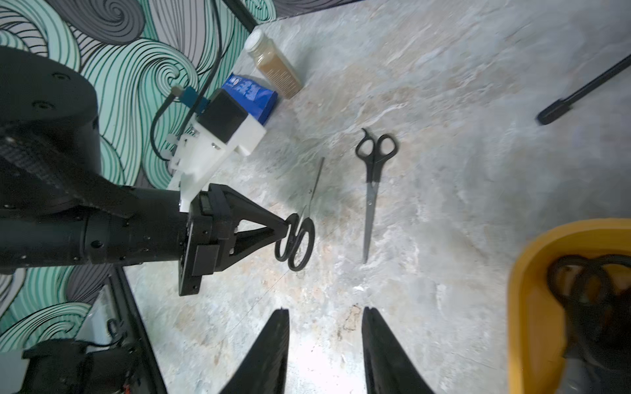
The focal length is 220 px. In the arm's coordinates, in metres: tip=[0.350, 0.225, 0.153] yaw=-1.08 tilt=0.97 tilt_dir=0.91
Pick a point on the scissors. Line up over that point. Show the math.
Scissors: pixel (375, 158)
Where the gripper would land: (402, 305)
Offset right in the picture ≈ -0.011 m
Offset up in the picture ≈ 0.158 m
Picture right, in the arm's axes = (cos(yaw), sin(yaw)) = (cos(-1.08), sin(-1.08)) = (0.471, -0.882)
Picture up, in the arm's axes = (-sin(yaw), cos(yaw)) = (0.882, 0.471)
Move = offset right × picture right + offset up × picture up = -0.011 × (0.471, -0.882) + 0.158 × (0.882, 0.471) = (0.134, 0.084) m
New position = tip + move = (0.350, 0.225) + (0.134, 0.084) = (0.484, 0.309) m
Distance to move = √(0.134² + 0.084²) = 0.158 m
Lined up already (within 0.02 m)? 0.158 ≥ 0.02, so no
